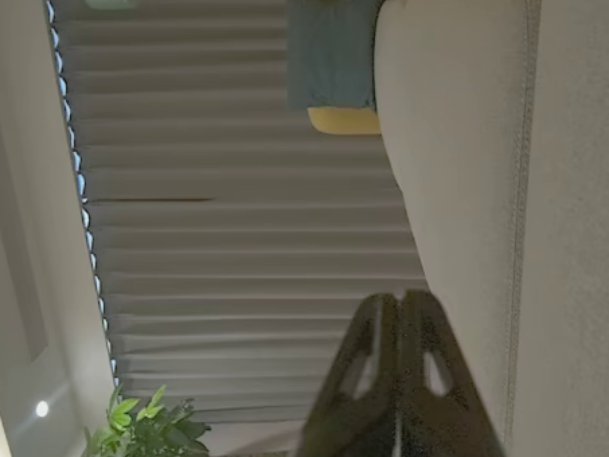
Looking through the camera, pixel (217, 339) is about 430 cm away.
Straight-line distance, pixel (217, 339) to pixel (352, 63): 219 cm.
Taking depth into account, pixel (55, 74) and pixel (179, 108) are 68 cm apart.
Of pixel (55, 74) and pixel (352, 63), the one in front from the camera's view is pixel (352, 63).
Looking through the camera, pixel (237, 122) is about 396 cm away.
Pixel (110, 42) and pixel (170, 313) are 163 cm apart.
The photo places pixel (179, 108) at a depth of 396 cm.
